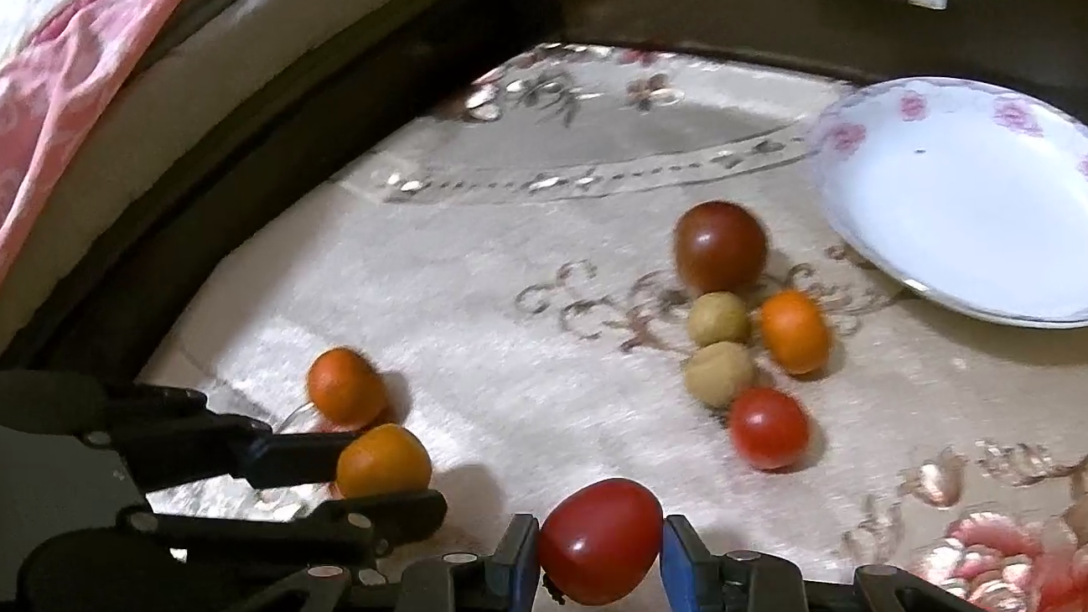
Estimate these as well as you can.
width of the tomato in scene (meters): 0.026
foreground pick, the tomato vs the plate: tomato
